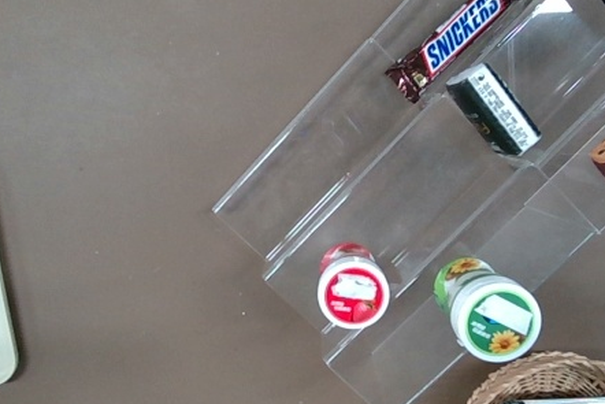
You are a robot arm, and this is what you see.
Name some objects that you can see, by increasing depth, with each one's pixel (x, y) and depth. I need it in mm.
1. white jar green label: [493, 317]; 342 mm
2. small black box: [481, 95]; 401 mm
3. white jar red label: [353, 292]; 405 mm

